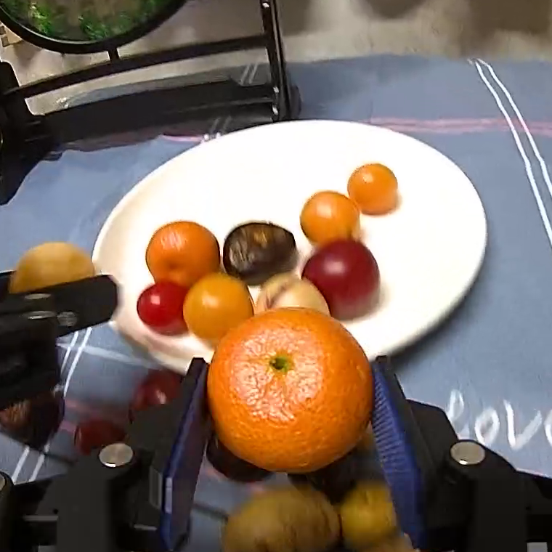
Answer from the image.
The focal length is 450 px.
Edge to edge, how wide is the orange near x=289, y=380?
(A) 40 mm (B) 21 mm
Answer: (A) 40 mm
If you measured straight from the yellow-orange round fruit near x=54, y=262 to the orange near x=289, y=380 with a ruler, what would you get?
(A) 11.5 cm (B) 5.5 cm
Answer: (A) 11.5 cm
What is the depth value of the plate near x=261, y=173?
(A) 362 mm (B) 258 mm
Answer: (A) 362 mm
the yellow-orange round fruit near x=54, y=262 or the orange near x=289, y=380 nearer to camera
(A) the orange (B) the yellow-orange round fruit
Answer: (A) the orange
